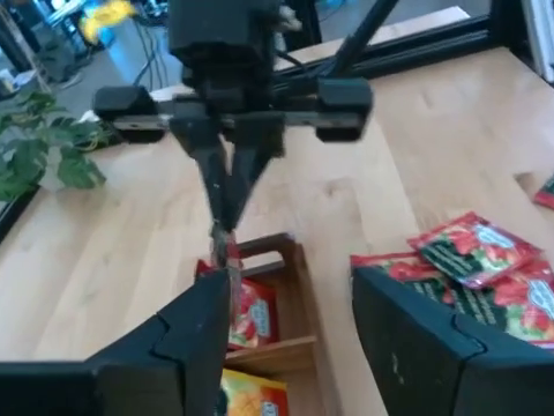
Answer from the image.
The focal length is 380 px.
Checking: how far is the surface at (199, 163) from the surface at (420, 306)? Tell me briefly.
It's about 18.3 centimetres.

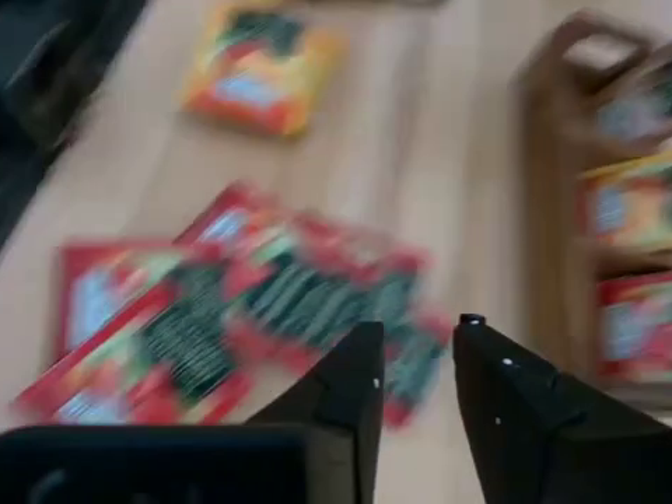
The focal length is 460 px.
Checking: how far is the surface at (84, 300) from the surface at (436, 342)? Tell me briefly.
It's about 17.1 centimetres.

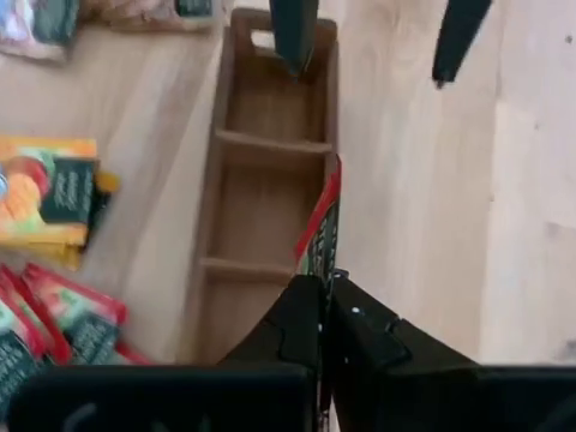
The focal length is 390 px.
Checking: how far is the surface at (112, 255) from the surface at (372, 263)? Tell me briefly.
It's about 17.1 centimetres.

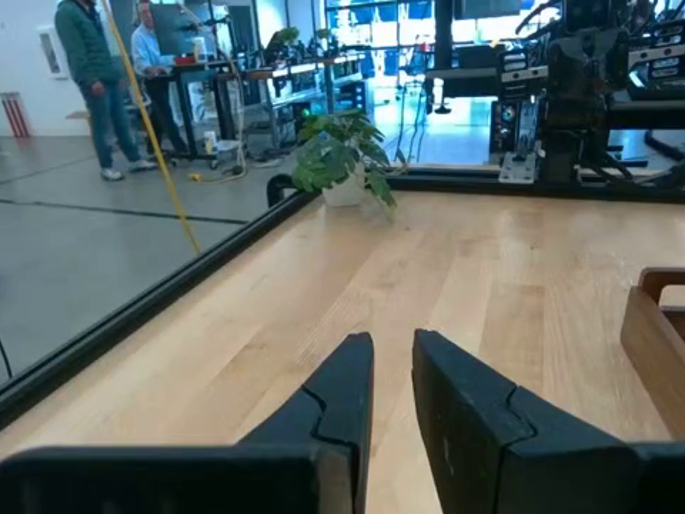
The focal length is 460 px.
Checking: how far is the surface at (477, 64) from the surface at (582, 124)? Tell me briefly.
It's about 58.5 centimetres.

